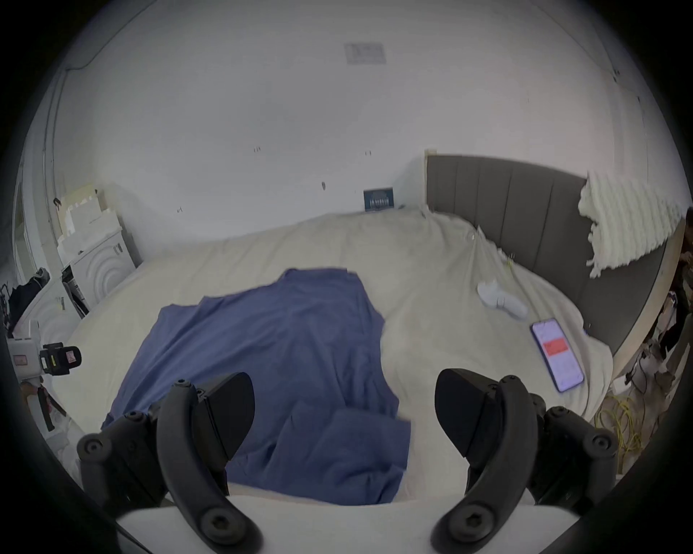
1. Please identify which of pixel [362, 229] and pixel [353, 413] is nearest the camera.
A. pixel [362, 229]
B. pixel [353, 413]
B. pixel [353, 413]
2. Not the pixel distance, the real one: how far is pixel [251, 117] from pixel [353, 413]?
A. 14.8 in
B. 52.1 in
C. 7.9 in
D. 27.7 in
B. 52.1 in
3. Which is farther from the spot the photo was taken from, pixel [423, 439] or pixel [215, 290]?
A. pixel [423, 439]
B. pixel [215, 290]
B. pixel [215, 290]
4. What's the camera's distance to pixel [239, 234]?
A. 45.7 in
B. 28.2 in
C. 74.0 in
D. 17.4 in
A. 45.7 in
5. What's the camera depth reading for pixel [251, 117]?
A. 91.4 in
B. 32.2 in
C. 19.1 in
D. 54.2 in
B. 32.2 in
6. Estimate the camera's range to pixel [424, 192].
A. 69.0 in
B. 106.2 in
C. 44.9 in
C. 44.9 in
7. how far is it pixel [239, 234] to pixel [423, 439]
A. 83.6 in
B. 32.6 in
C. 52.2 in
C. 52.2 in
